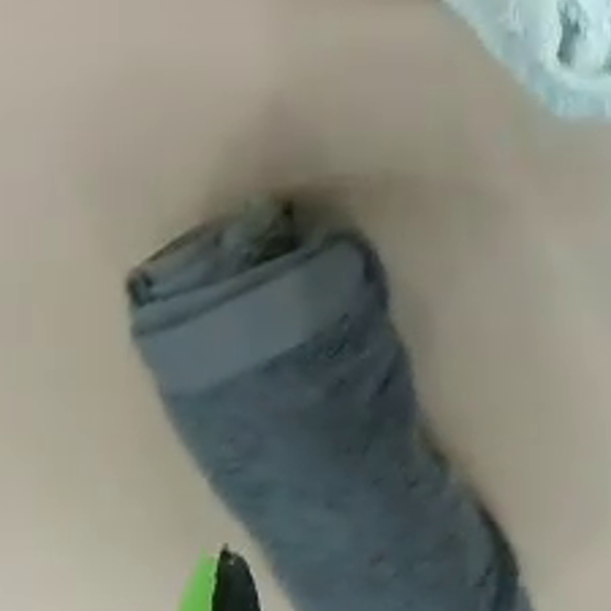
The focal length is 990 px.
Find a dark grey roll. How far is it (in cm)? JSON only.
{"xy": [270, 343], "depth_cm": 29.3}
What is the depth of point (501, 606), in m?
0.343
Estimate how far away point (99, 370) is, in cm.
38.3
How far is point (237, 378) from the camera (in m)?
0.294
